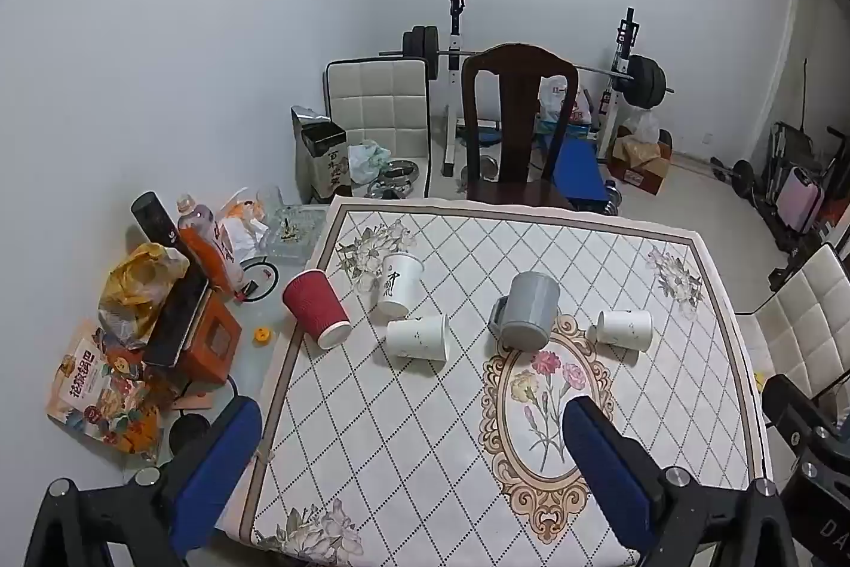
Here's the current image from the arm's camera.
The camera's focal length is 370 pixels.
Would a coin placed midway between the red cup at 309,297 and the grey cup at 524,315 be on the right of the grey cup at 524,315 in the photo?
No

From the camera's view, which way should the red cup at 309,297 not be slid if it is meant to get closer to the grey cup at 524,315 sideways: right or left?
Left

